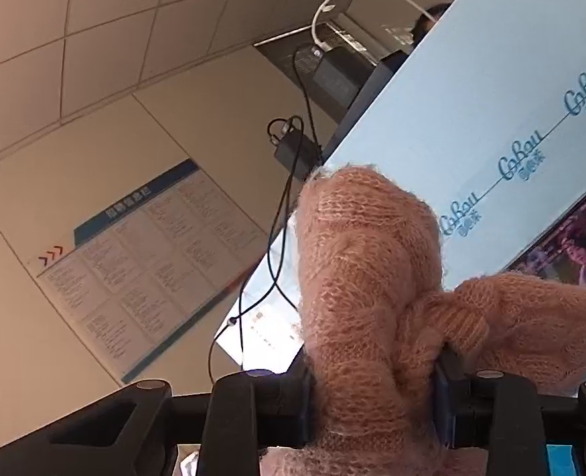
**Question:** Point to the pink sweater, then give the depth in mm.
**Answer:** (368, 270), 121 millimeters

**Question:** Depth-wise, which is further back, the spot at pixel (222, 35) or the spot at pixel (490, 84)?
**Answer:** spot at pixel (222, 35)

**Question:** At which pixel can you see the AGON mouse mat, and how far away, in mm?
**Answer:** not visible

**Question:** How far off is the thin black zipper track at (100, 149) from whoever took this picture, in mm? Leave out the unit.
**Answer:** no thin black zipper track visible

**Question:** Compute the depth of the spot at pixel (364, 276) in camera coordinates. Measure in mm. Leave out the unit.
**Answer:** 120

